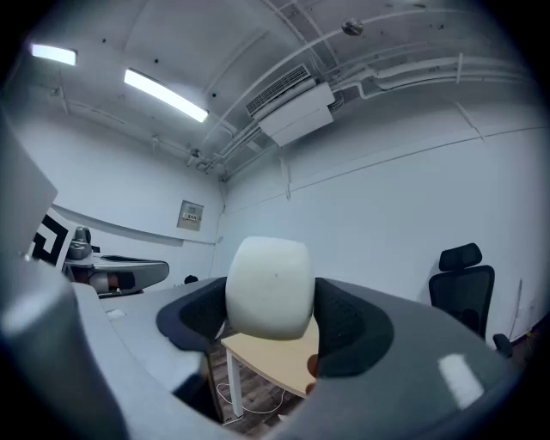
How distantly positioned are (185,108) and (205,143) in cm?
100.8

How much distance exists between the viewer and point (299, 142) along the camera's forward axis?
5.946 feet

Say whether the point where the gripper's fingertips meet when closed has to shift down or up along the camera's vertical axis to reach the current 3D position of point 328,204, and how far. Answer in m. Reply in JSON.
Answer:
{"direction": "up", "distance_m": 0.188}

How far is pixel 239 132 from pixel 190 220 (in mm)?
1792

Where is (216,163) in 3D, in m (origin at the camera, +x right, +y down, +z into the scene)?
(-1.144, -1.096, 2.410)

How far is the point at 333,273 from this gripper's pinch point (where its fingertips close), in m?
1.245

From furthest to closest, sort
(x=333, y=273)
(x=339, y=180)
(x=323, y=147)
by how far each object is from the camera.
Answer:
1. (x=323, y=147)
2. (x=339, y=180)
3. (x=333, y=273)

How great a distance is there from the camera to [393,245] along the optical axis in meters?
0.834

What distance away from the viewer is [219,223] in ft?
8.778

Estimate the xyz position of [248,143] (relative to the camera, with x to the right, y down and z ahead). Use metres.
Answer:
(-0.425, -1.274, 2.051)

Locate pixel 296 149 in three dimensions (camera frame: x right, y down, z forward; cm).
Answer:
(34.1, -103.9, 182.1)

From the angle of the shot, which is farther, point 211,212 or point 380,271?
point 211,212

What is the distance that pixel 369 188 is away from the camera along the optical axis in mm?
1061

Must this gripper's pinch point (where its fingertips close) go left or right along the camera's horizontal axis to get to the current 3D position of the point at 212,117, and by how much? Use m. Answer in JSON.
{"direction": "left", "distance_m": 0.866}

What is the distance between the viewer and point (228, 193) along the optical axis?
2848 millimetres

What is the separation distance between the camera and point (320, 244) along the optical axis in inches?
50.00

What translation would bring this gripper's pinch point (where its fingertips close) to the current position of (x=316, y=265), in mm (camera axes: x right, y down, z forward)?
(443, 434, 1127)

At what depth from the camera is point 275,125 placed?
4.648ft

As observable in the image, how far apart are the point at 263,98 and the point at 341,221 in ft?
5.196

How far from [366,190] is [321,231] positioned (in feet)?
1.974

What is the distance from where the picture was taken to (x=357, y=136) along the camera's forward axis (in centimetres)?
121.9

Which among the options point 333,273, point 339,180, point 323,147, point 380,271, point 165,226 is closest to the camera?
point 380,271

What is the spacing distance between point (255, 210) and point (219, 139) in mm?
1423

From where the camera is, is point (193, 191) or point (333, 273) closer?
point (333, 273)

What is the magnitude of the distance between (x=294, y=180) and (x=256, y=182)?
78.7cm

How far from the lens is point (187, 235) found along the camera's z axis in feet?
7.079

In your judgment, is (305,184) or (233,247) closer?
(305,184)
